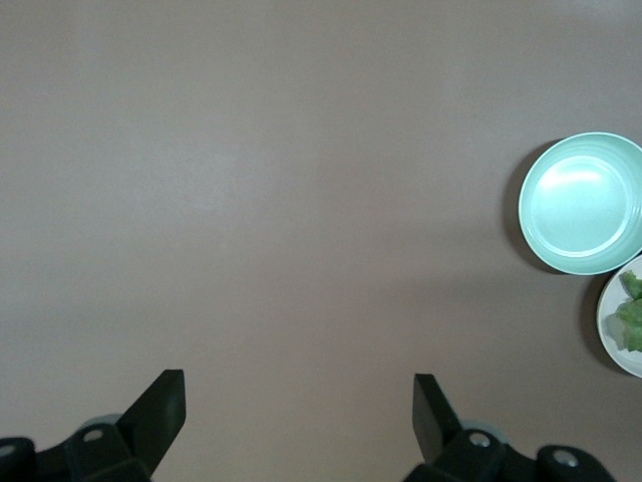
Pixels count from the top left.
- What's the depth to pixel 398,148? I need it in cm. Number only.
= 55.7
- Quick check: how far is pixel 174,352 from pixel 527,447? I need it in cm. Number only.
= 57.4
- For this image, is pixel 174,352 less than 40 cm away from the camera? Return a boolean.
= False
